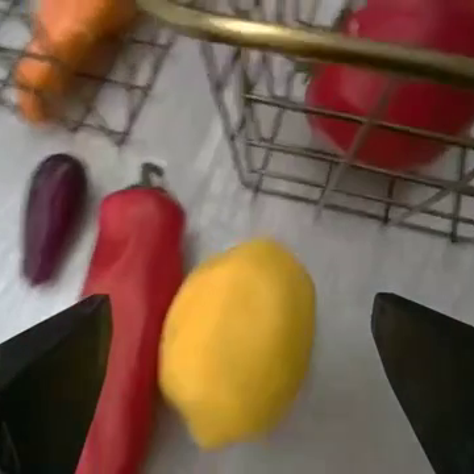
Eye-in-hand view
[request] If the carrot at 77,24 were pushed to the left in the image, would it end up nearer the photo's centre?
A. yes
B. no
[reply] B
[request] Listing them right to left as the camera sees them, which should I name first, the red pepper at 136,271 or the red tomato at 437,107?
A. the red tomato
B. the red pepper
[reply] A
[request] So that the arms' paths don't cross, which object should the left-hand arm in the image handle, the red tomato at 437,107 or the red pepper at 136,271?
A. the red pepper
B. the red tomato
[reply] A
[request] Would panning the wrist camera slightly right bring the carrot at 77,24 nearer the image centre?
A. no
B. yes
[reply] A
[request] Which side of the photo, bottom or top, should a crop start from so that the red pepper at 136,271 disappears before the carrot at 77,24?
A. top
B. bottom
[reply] B
